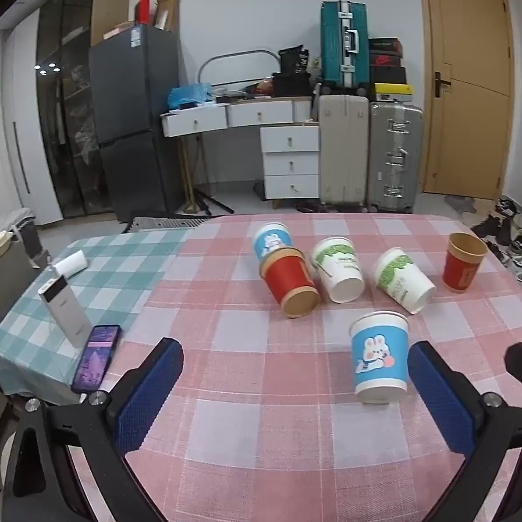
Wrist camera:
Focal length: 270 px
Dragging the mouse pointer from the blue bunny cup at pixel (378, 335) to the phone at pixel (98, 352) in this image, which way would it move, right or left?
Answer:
left
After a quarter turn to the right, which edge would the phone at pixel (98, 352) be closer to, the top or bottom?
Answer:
top
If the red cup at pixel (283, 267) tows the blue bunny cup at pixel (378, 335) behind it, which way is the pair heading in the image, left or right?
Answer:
left
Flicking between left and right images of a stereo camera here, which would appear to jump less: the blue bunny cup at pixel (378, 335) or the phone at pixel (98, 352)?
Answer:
the phone
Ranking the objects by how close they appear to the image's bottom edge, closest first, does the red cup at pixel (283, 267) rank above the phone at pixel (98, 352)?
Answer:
no
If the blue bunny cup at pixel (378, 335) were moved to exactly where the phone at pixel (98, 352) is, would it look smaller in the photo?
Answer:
yes
